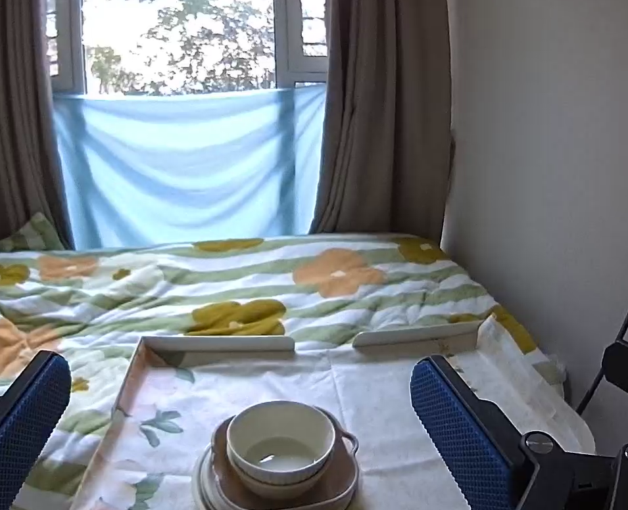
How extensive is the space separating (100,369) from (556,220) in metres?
1.359

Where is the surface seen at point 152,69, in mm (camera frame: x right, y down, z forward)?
(-710, -852, 1598)

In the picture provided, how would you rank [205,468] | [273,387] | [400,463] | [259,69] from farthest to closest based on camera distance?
[259,69] → [273,387] → [400,463] → [205,468]

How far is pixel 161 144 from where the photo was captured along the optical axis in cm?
165.1

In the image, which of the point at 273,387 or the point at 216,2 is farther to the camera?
the point at 216,2

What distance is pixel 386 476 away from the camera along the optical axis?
0.513 meters

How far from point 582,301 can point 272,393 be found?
897 mm

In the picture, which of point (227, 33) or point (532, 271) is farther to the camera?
point (227, 33)

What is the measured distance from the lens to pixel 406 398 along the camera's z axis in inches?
26.40

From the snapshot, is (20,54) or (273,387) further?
(20,54)

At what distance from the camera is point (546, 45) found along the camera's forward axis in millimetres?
981

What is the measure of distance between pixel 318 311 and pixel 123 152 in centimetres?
111.8

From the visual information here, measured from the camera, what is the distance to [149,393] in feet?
2.059

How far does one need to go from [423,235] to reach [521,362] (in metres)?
1.208

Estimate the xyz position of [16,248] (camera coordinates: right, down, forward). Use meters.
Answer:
(-1.328, -0.019, 1.466)

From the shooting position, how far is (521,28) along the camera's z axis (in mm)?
1078

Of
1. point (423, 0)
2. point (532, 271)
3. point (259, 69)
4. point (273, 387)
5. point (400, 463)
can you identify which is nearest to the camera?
point (400, 463)

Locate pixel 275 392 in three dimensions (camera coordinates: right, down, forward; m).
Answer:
(-0.061, 0.238, 0.673)

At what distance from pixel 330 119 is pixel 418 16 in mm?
625

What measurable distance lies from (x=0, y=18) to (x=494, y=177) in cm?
220.5

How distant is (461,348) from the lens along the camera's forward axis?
0.794 metres

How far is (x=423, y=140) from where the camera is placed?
1.674m

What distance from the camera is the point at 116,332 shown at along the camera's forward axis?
107.3 centimetres
